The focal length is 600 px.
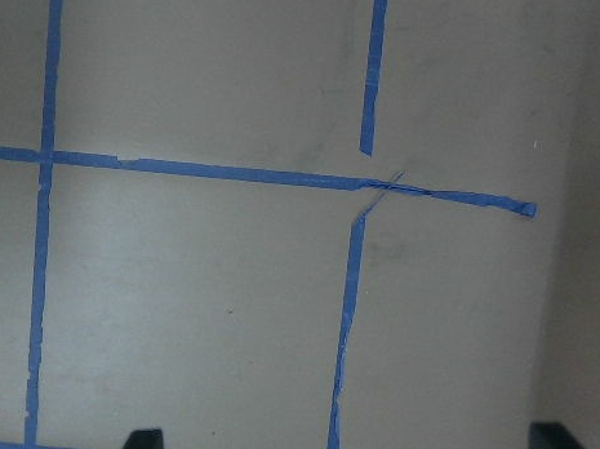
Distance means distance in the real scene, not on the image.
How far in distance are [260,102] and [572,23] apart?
0.791 ft

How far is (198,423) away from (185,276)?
4.72 inches

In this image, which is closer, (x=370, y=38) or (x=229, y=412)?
(x=370, y=38)

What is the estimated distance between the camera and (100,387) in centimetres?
47.6

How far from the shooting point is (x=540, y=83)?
453 millimetres

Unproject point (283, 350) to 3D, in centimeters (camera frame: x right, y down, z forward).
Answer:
(-1.3, 10.0, 47.4)

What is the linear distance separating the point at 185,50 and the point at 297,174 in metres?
0.12

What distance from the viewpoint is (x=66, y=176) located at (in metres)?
0.46

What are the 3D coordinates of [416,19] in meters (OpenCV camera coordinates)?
(0.087, -0.153, 0.447)

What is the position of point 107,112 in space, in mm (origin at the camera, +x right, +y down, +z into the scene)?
(-146, -85, 453)

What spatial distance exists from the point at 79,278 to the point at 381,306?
0.24 meters

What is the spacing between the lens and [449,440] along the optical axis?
483 millimetres

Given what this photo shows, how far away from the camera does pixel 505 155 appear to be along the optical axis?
1.505 ft

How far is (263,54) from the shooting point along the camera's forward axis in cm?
44.9

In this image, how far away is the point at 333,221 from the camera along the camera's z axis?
1.520ft

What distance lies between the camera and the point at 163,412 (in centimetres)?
47.9

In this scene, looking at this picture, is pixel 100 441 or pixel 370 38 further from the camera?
pixel 100 441

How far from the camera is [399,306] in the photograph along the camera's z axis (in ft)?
1.55

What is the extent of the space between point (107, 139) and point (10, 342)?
0.18 m

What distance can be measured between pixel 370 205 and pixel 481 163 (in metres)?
0.09
